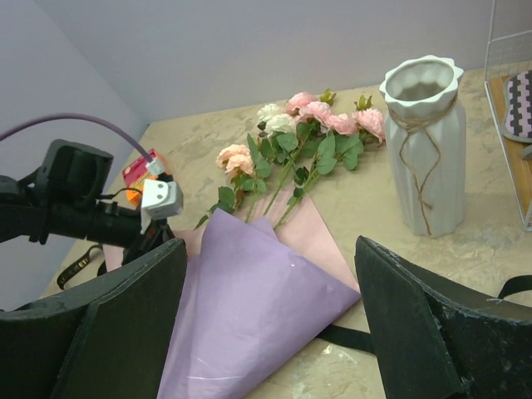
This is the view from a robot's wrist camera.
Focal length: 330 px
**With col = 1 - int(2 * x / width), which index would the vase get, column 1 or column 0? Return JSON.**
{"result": "column 0"}

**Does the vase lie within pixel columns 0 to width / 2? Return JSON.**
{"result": "no"}

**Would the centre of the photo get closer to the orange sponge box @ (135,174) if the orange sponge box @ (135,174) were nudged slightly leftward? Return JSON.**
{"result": "no"}

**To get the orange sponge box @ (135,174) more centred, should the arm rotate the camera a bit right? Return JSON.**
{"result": "no"}

